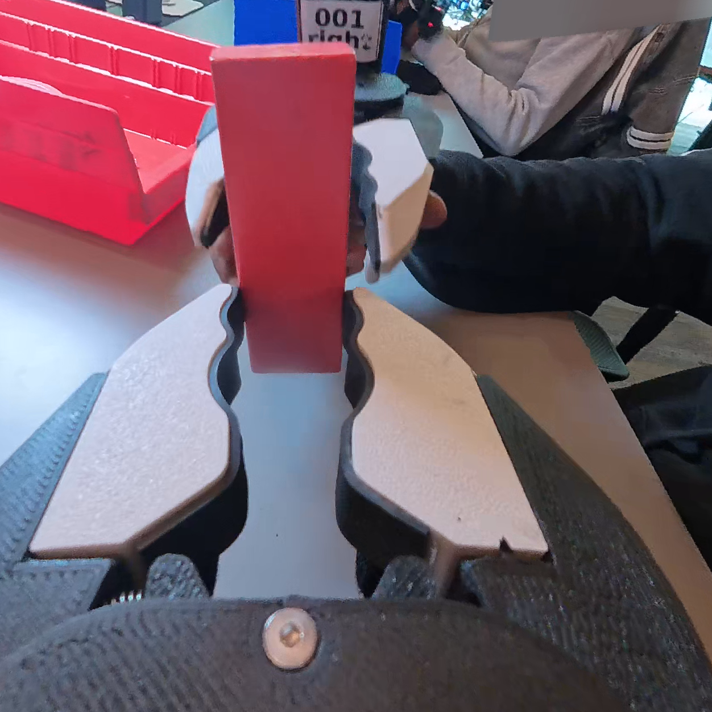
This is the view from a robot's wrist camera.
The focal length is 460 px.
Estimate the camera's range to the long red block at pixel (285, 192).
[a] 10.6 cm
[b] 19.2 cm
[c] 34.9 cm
[a]

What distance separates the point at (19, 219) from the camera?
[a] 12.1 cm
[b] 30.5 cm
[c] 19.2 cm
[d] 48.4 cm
[b]

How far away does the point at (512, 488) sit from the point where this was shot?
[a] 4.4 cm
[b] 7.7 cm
[b]

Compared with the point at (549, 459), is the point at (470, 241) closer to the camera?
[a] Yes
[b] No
[b]

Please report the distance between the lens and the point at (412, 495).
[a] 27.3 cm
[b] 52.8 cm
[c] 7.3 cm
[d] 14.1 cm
[c]

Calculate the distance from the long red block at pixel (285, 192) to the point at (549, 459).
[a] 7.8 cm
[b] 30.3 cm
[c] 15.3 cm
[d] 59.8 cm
[a]

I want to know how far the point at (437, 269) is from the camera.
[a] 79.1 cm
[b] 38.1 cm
[b]

